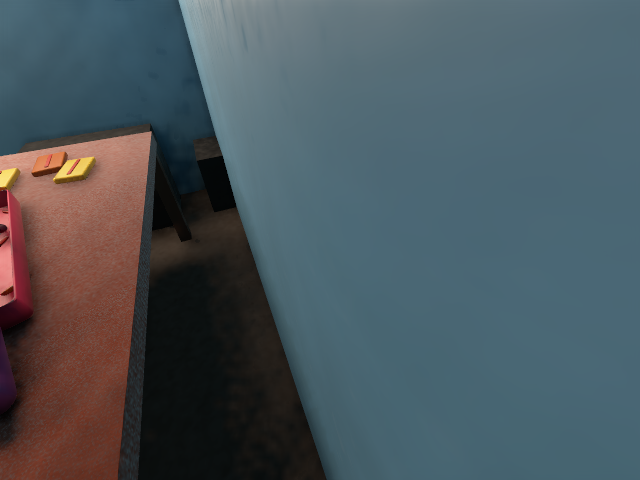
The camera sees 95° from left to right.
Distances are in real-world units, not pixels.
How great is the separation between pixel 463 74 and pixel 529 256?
41 mm

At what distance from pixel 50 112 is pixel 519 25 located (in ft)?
8.324

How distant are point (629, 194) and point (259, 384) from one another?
1379mm

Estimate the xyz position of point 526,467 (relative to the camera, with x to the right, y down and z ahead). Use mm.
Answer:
(55, 61, 79)

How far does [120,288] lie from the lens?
2.449 feet

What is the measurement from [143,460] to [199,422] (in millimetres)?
205

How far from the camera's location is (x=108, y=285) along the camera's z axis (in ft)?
2.480

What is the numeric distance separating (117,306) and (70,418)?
24.5 centimetres

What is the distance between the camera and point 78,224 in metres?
0.962

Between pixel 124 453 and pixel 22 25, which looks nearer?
pixel 124 453

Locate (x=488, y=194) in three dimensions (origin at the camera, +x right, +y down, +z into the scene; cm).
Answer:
(3.8, -1.0, 6.6)

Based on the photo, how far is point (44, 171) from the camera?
1222 millimetres

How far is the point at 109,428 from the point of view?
19.97 inches

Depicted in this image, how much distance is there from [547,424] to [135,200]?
1.238m

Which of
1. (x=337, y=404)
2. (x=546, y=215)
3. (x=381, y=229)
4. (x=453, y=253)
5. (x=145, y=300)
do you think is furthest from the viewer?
(x=145, y=300)

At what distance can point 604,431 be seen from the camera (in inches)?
2.21

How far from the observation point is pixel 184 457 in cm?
105.6

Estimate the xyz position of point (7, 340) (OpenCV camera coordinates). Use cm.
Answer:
(-68.8, 22.1, 64.6)

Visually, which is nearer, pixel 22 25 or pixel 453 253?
pixel 453 253

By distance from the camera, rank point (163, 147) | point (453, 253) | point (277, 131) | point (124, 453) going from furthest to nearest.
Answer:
point (163, 147), point (124, 453), point (277, 131), point (453, 253)

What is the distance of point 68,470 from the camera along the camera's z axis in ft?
1.525

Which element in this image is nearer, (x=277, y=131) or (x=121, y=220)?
(x=277, y=131)

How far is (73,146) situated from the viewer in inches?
57.46
